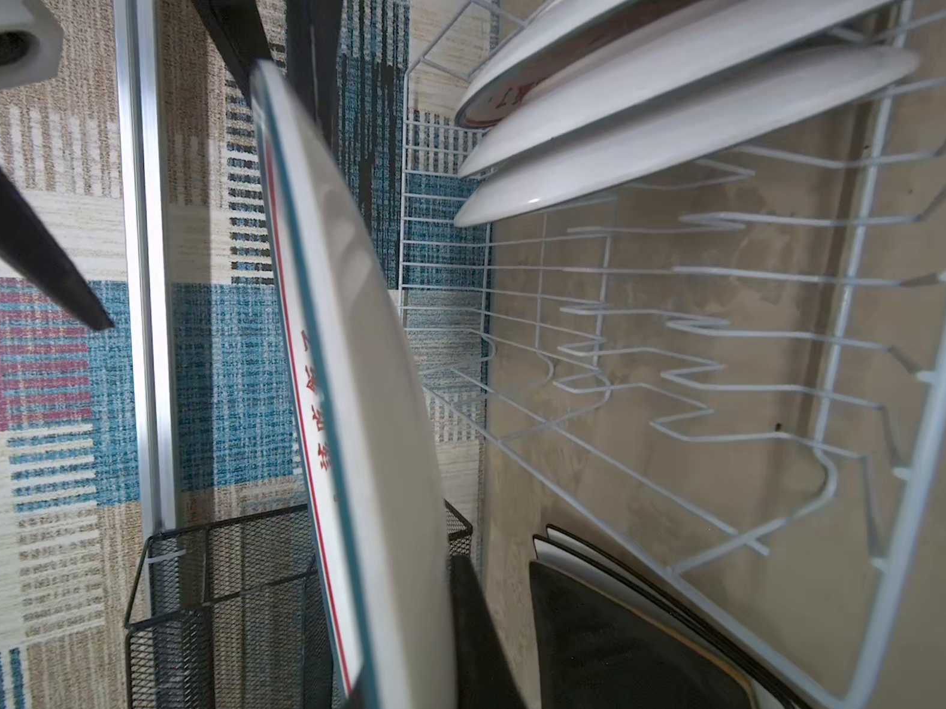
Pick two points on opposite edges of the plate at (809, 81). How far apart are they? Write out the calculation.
Physical size ≈ 2.0 cm
Edge pixels: (672, 103), (693, 158)
Size in pixels = √((693 − 672)² + (158 − 103)²) = 59 px
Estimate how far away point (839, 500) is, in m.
0.21
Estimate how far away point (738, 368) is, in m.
0.25
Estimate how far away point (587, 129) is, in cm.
14.4
